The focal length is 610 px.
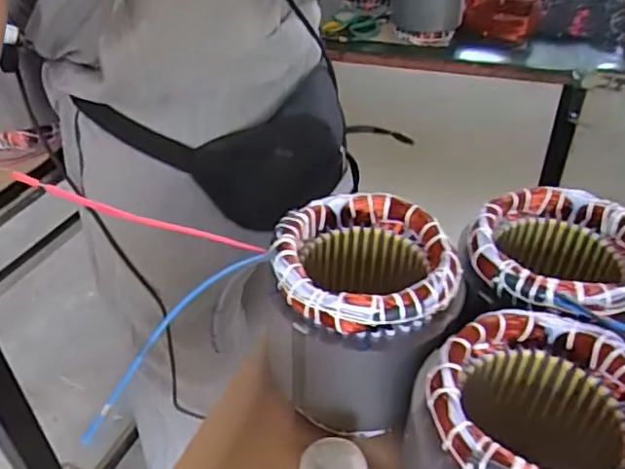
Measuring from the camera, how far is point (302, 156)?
25.57 inches

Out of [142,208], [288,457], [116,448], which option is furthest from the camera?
[116,448]

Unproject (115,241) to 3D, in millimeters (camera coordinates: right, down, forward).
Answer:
(-228, 8, 703)

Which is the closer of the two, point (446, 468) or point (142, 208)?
point (446, 468)

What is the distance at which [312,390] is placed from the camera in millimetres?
470

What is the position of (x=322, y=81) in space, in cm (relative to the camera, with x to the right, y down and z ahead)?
(1.2, -18.6, 73.6)

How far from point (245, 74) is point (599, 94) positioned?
0.872 metres

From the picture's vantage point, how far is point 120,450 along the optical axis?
3.657 ft

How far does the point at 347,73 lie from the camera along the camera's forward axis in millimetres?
1294

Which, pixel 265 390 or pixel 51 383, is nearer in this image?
pixel 265 390

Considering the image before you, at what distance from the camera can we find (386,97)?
51.88 inches

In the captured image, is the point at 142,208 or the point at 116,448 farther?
the point at 116,448

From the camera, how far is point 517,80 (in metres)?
1.222

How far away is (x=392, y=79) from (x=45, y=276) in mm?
1081

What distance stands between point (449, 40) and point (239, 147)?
2.777 feet

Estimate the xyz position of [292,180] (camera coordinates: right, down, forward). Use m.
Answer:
(-0.022, -0.059, 0.664)

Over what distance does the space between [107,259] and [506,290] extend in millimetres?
489

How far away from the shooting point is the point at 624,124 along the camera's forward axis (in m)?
1.215

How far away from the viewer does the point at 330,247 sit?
0.522 meters

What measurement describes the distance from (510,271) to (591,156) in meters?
0.966

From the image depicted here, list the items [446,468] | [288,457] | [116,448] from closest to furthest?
1. [446,468]
2. [288,457]
3. [116,448]

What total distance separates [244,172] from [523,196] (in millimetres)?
284

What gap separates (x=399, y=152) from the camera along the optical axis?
1.370 m
